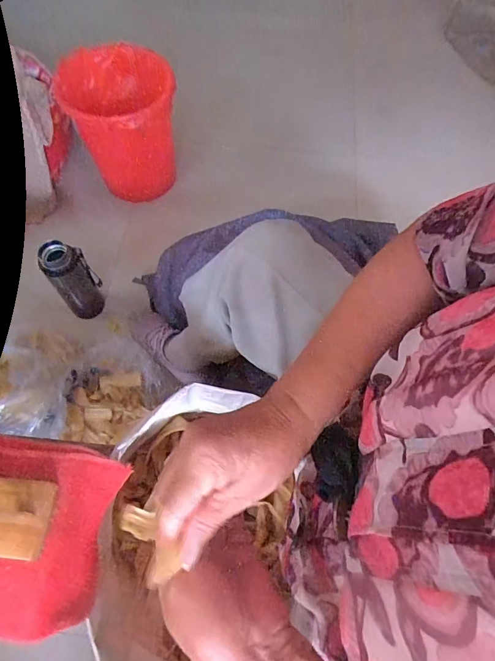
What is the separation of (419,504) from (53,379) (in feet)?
2.185

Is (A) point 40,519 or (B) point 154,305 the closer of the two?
(A) point 40,519

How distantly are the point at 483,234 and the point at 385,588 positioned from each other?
21.9cm

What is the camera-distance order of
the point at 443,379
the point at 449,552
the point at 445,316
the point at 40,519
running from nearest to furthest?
the point at 449,552
the point at 443,379
the point at 445,316
the point at 40,519

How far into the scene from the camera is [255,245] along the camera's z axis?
17.67 inches

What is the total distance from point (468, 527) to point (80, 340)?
2.559 feet

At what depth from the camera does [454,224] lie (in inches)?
11.33

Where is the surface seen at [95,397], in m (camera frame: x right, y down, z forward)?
(-0.287, 0.125, 0.750)

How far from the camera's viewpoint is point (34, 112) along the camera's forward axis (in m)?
0.827

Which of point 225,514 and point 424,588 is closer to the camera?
point 424,588

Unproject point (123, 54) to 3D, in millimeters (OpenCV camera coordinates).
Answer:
(-258, -574, 828)

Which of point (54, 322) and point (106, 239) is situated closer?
point (54, 322)

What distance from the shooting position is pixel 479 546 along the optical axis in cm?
16.7

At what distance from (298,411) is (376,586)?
11.2cm

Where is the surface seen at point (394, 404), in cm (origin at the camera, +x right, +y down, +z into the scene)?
(9.1, 4.6, 24.6)

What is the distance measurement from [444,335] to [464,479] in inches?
3.41

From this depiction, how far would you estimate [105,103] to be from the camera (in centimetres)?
91.9

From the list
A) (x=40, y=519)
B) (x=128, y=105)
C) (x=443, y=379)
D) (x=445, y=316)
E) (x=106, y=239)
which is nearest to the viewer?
(x=443, y=379)

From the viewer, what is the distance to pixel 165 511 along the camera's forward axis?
0.799ft

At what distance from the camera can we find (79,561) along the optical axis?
1.217 feet

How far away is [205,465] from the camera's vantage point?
0.247 m

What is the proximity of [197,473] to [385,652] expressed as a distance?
0.426 ft

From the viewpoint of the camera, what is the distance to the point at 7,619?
0.309m
